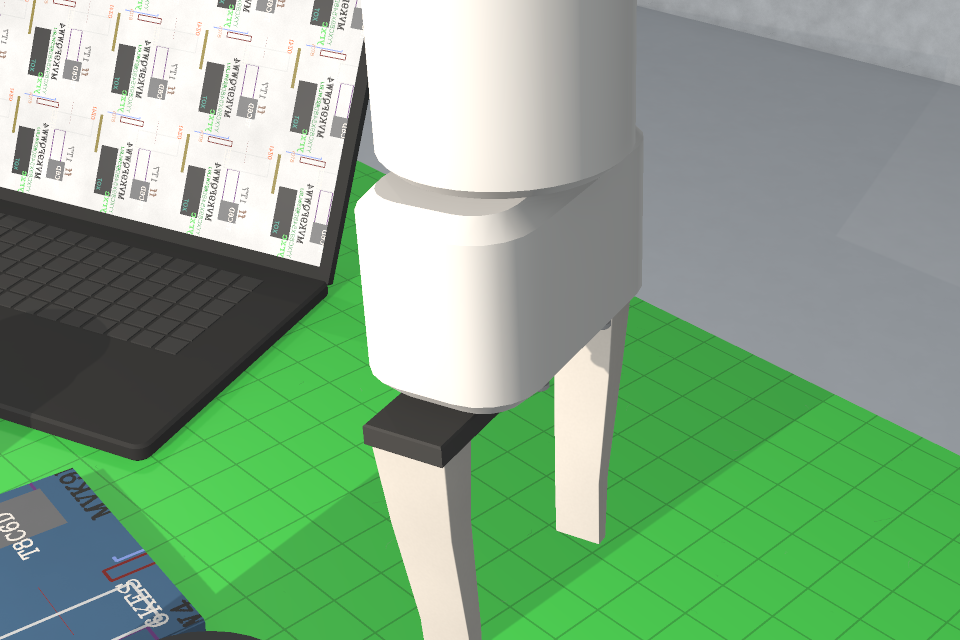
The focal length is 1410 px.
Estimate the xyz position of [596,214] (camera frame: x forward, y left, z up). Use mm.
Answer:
(339, -28, 25)

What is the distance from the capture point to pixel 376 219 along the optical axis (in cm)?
31.8

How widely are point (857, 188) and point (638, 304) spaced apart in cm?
193.8

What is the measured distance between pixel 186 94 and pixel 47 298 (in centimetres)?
18.6

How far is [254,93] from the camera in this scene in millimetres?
1025

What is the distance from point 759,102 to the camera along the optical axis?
322.4cm

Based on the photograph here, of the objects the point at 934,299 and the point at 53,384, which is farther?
the point at 934,299

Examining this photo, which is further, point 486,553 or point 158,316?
point 158,316

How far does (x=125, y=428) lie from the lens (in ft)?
2.781

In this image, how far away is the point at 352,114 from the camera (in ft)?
3.281

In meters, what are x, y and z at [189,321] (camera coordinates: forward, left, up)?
(0.956, 0.197, -0.001)

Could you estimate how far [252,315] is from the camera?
3.177 ft

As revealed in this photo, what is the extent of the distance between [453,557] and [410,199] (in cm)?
9.0

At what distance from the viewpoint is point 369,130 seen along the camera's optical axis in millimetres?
2990

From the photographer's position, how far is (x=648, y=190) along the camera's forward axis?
2.789 meters

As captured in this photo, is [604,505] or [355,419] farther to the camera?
[355,419]

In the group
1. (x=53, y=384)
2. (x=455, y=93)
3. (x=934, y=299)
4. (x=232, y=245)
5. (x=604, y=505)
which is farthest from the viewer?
(x=934, y=299)

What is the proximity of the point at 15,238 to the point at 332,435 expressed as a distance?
338mm

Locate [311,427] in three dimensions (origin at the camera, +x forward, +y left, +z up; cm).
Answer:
(87.7, 10.5, -6.7)

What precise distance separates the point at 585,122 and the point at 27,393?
64.8 cm

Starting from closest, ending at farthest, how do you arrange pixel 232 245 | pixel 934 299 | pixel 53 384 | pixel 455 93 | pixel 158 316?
pixel 455 93 < pixel 53 384 < pixel 158 316 < pixel 232 245 < pixel 934 299

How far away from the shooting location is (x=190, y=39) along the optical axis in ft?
3.415

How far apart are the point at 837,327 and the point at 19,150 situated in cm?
158.5
